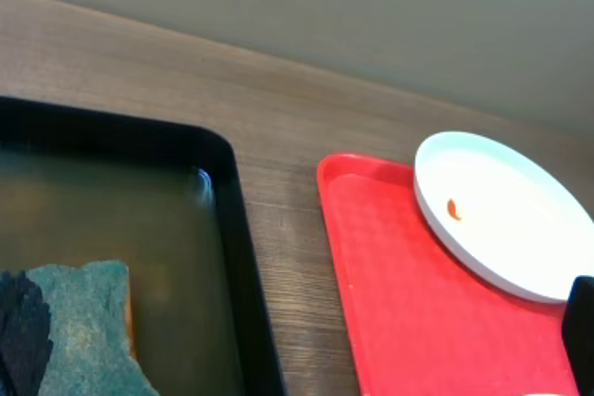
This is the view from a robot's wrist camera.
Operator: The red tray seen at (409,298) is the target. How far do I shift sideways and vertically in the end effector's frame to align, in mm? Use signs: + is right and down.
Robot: [71, 193]
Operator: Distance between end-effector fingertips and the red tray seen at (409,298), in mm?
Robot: 285
